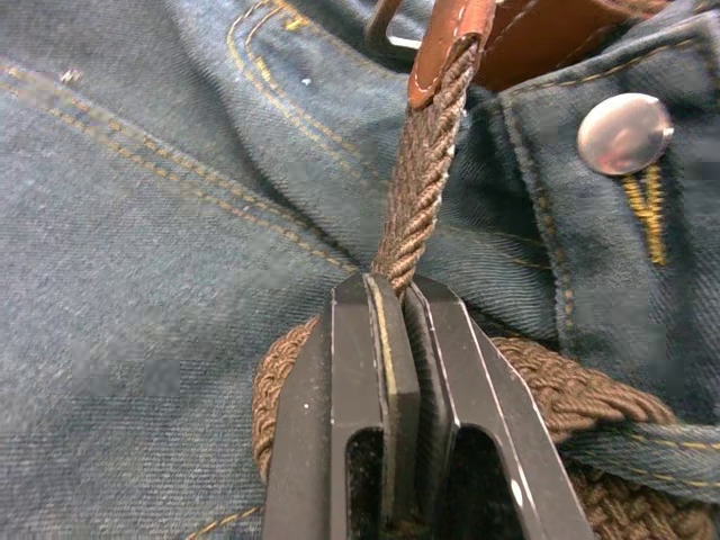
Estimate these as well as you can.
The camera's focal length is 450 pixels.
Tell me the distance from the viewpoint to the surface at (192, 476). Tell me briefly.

Close to 0.096 m.

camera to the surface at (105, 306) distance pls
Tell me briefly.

Maybe 0.110 m.

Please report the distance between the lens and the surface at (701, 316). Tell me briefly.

The depth is 0.083 m.

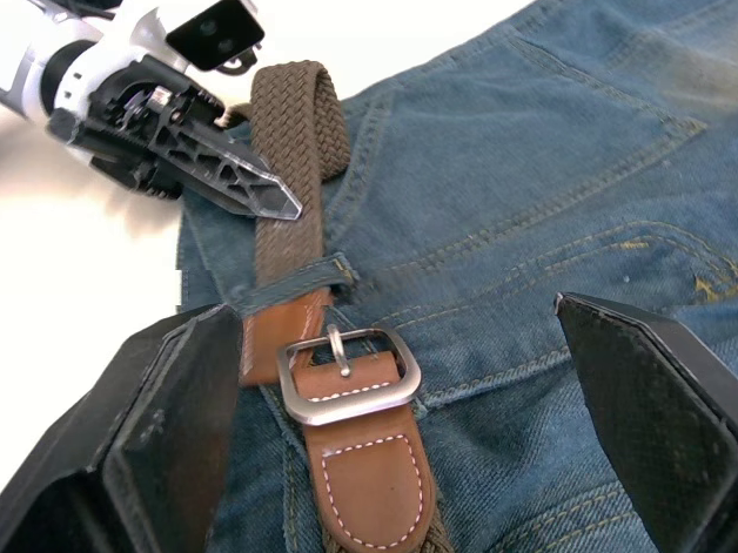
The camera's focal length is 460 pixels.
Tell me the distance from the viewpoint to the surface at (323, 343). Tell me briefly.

Close to 0.156 m.

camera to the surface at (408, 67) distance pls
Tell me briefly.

Maybe 0.320 m.

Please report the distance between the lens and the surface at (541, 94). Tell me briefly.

The depth is 0.269 m.

